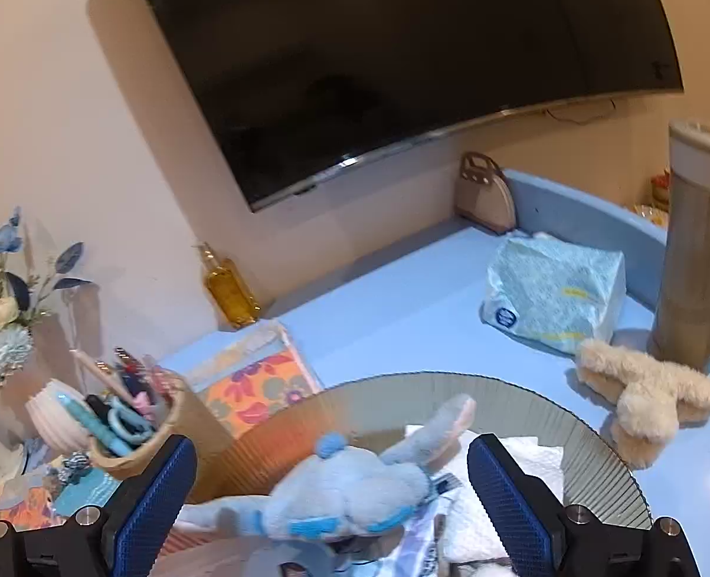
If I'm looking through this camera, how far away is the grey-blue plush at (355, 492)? 13.3 centimetres
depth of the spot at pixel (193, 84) 30.3 centimetres
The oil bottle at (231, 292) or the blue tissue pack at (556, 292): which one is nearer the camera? the blue tissue pack
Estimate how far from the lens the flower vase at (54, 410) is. 33.4 centimetres
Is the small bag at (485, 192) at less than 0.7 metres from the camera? yep
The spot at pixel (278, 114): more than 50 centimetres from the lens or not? nope
